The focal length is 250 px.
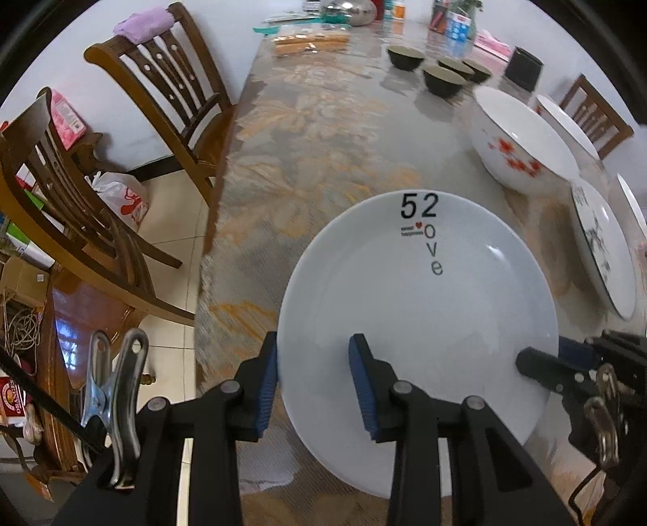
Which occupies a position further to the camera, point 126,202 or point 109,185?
point 126,202

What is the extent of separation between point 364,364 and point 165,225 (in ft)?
4.221

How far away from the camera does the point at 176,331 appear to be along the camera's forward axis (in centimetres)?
88.1

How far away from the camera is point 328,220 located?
0.166 meters

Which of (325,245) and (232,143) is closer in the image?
(325,245)

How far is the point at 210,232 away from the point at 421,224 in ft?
0.480

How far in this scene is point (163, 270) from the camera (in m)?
0.989

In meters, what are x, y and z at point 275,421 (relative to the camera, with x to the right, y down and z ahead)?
(-0.021, 0.083, 0.123)

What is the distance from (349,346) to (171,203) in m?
1.338

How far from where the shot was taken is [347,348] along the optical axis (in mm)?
126

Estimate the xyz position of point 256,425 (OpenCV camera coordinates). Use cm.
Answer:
(-1.8, 4.7, 6.7)

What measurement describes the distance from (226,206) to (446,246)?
159mm

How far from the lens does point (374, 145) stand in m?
0.192

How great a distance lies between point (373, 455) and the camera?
0.103m

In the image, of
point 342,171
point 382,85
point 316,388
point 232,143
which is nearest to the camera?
point 316,388

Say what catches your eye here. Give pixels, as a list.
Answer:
- black box [523,69]

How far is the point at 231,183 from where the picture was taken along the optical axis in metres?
0.185

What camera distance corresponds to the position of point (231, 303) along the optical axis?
0.149 metres
